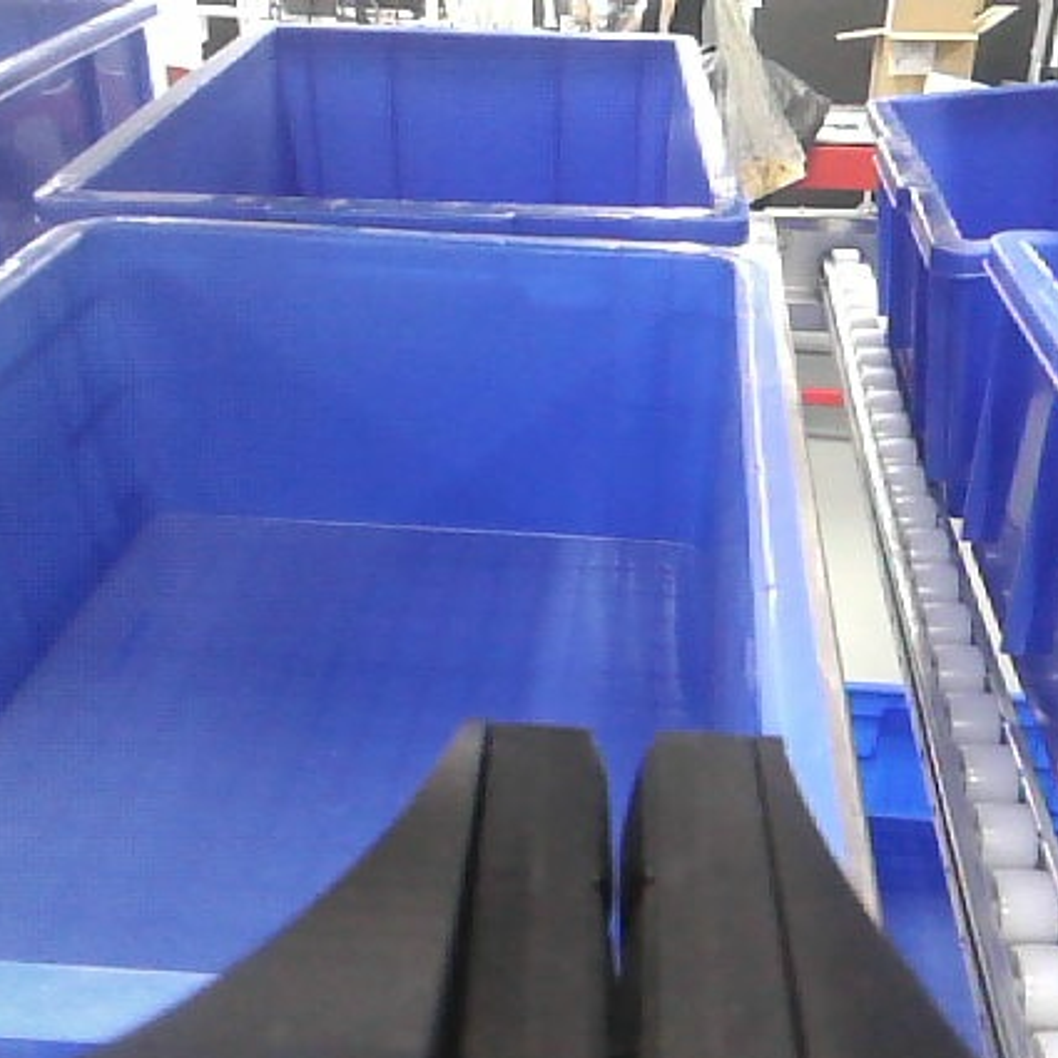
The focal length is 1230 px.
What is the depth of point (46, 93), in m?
0.815
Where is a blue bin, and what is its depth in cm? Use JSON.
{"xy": [434, 130], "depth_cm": 99.0}
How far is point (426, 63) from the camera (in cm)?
97.0
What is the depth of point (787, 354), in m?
0.468
